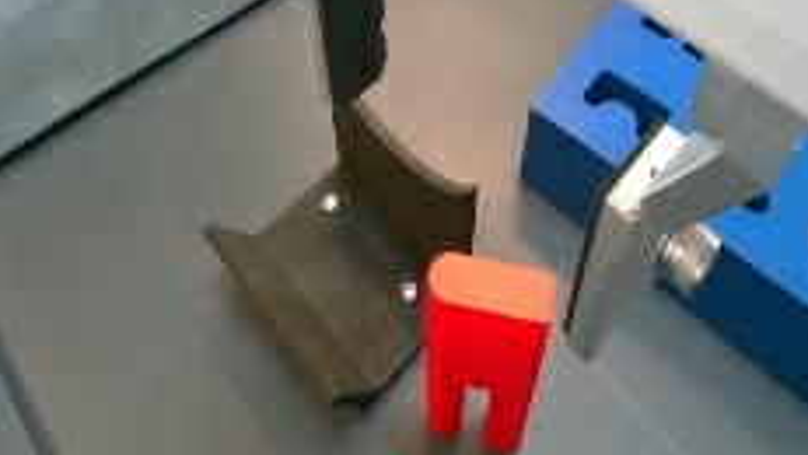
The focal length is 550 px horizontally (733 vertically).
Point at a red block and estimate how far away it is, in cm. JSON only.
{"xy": [487, 320], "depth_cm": 22.2}
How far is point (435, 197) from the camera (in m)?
0.31
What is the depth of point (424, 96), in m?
0.42
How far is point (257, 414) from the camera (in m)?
0.31
